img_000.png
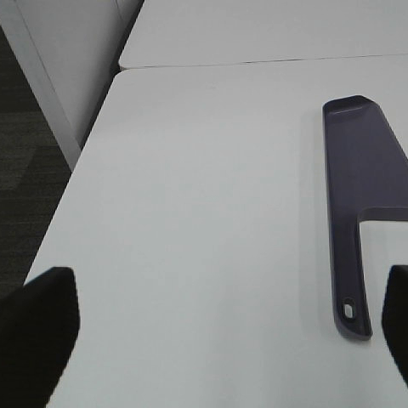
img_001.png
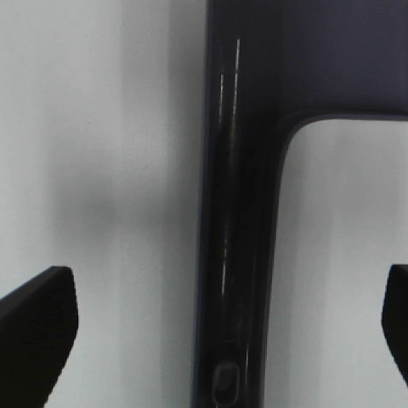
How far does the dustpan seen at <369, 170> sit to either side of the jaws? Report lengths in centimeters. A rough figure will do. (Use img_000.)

I'd say 17 cm right.

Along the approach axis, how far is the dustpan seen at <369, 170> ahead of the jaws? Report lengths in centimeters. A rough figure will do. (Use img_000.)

The dustpan seen at <369, 170>: 38 cm.

